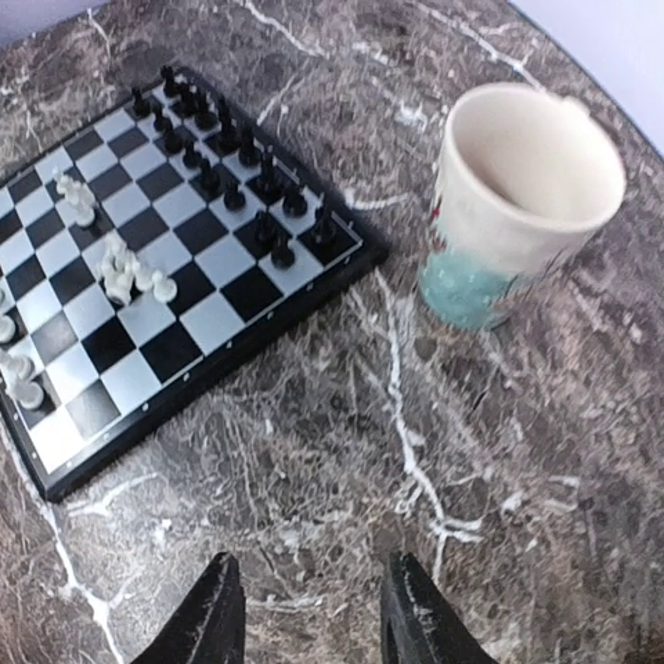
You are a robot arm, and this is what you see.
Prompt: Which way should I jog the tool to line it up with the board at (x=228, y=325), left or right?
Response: Pretty sure it's left.

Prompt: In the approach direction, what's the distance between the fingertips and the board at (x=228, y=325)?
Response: Roughly 8.1 in.

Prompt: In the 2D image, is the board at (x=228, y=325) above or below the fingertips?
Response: The board at (x=228, y=325) appears above the fingertips in the 2D image.

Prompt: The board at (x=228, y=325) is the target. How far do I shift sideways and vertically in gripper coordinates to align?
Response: Go 2.1 in to the left and 1.4 in down.

